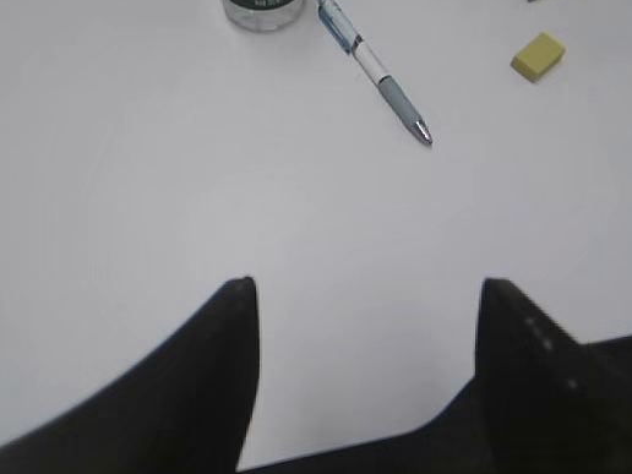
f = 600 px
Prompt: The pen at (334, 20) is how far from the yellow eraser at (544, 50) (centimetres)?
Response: ~14.8 cm.

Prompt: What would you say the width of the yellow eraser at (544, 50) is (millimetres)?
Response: ~22 mm.

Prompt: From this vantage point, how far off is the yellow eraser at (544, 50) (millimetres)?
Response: ~421 mm.

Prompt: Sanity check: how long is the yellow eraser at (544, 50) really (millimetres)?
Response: ~35 mm.

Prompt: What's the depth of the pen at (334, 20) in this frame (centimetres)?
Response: ~42.5 cm.

